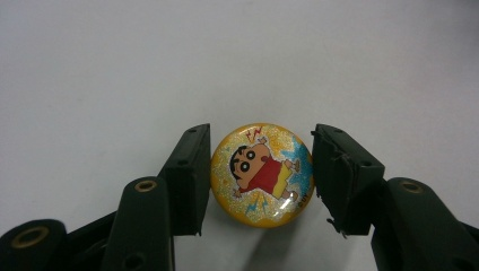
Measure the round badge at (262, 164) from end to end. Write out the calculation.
Real span ≈ 3.8 cm
Opposite edges: (262, 123), (262, 227)
Span in the image = 227 - 123 = 104 px
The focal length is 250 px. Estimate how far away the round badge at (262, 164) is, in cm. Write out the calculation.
Depth = focal length * real span / span in the image = 250 * 3.8 / 104 = 9.1 cm
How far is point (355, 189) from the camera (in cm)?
6.9
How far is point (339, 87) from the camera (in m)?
0.148
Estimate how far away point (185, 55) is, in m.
0.165
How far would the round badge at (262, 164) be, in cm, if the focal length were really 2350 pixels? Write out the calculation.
Depth = focal length * real span / span in the image = 2350 * 3.8 / 104 = 85.9 cm
